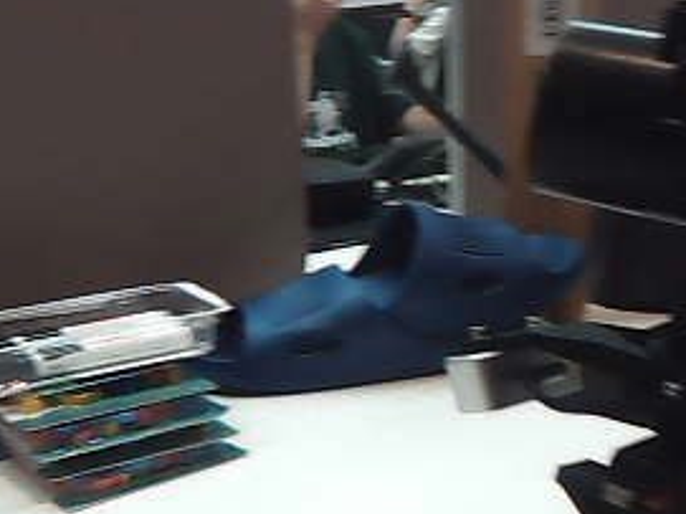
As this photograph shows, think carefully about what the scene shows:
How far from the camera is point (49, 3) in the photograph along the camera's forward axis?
831 millimetres

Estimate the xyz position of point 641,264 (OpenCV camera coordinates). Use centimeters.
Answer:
(25.7, 0.8, 101.2)

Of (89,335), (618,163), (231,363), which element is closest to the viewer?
(618,163)

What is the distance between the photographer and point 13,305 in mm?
845

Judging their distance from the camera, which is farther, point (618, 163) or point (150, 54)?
point (150, 54)

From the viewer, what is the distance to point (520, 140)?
37.99 inches

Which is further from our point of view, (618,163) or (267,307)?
(267,307)

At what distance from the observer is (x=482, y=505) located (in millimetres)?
631

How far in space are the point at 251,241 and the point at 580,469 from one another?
0.626 m

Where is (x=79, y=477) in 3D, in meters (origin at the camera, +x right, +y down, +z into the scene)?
(-0.156, 0.130, 0.666)

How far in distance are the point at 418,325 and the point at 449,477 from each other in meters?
0.194

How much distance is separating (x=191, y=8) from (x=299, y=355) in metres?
0.286

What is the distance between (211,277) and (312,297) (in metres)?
0.135

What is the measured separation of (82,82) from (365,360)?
0.959 ft

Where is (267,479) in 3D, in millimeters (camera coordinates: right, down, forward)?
(-45, 134, 680)

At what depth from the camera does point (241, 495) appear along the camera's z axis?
656 mm

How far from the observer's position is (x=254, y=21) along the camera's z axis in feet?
3.119

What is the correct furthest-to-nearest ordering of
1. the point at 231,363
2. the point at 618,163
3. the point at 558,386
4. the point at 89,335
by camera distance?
the point at 231,363, the point at 89,335, the point at 558,386, the point at 618,163

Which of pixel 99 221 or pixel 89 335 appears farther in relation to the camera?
pixel 99 221

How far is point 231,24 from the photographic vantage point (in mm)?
936

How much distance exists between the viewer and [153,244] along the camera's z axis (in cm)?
91.8

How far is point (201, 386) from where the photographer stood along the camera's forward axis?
2.392ft

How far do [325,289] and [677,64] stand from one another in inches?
19.74
